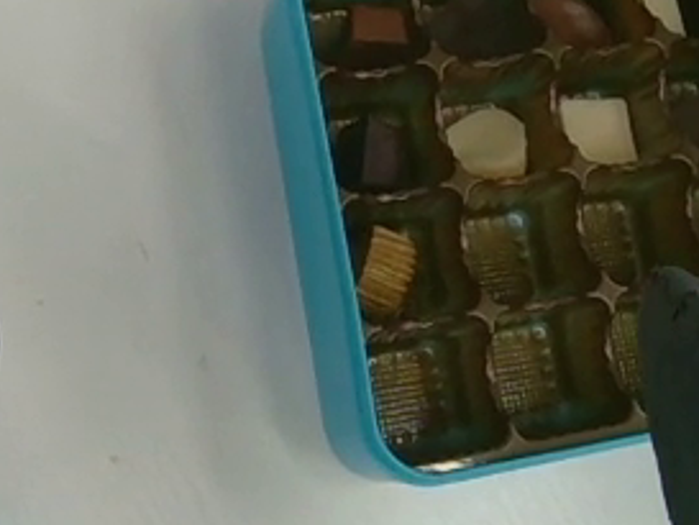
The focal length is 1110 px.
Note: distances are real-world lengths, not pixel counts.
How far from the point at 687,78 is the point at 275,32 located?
162 mm

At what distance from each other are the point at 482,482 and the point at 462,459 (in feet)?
0.193

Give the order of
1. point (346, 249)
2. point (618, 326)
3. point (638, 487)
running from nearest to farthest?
point (346, 249) → point (618, 326) → point (638, 487)

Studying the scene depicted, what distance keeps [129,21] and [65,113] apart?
0.042 metres

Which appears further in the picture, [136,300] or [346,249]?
[136,300]

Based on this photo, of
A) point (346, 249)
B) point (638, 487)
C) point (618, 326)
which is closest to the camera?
point (346, 249)

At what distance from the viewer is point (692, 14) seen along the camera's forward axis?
0.428 meters

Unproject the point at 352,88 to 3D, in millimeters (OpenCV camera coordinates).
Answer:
(1, -60, 375)

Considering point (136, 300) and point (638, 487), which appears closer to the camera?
point (136, 300)

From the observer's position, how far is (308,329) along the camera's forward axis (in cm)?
39.2

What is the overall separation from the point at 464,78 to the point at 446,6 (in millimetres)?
28

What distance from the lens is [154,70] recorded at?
0.396 m

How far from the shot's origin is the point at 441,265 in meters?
0.381

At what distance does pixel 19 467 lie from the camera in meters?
0.366

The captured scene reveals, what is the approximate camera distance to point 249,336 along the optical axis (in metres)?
0.390

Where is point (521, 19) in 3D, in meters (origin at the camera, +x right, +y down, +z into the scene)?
(0.061, -0.088, 0.393)

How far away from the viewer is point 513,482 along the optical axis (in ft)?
1.321

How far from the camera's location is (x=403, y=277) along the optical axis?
377 millimetres

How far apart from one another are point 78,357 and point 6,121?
0.086 metres

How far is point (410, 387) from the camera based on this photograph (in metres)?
0.390

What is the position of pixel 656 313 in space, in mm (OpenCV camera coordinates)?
(38, 6, 139)
